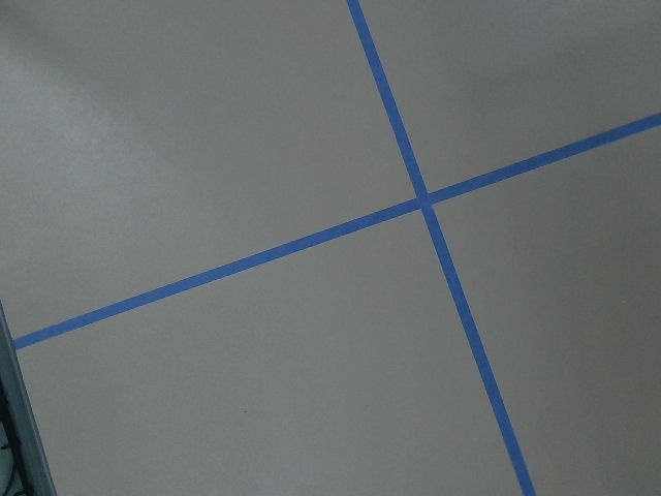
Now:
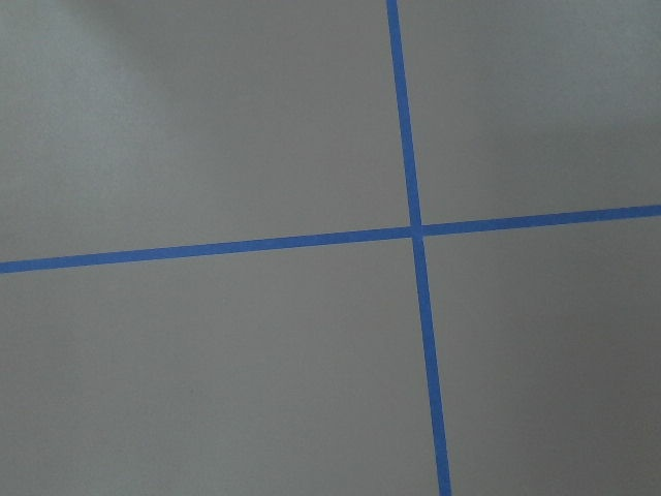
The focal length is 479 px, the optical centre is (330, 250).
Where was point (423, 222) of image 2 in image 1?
[429, 190]
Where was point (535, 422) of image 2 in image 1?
[587, 361]
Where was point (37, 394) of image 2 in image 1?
[101, 447]
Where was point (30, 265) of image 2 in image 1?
[59, 328]
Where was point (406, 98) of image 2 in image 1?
[381, 67]
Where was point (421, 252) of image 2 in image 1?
[434, 221]
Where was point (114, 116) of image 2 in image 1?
[96, 162]
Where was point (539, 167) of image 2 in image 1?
[535, 103]
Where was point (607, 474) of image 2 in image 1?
out of view
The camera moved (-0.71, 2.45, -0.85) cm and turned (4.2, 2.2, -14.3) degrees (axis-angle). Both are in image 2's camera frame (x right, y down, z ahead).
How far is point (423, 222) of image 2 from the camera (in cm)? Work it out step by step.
Same point in image 1: (429, 190)
Lens distortion: small
Without the rotation = (429, 190) rotated by (-4.2, -2.2, 14.3) degrees = (417, 249)
Disparity in y = 249 − 222 = 27 px
Pixels from centre = 249 − 250 = -1 px
Depth = (focal length × move down − pixels from centre × move ahead) / disparity = (479 × 2.45 − (-1) × (-0.85)) / 27 = (1173.55 − 0.85) / 27 = 1172.7 / 27 = 43.4 cm
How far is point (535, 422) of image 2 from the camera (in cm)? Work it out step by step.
Same point in image 1: (587, 361)
Lens distortion: small
Without the rotation = (587, 361) rotated by (-4.2, -2.2, 14.3) degrees = (530, 455)
Disparity in y = 455 − 422 = 33 px
Pixels from centre = 455 − 250 = 205 px
Depth = (focal length × move down − pixels from centre × move ahead) / disparity = (479 × 2.45 − 205 × (-0.85)) / 33 = (1173.55 − (-174.25)) / 33 = 1347.8 / 33 = 40.8 cm
